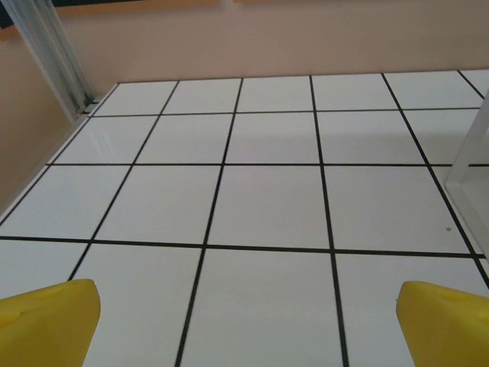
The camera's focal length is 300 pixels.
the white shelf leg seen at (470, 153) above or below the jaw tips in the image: above
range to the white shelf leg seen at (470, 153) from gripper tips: 0.240 meters
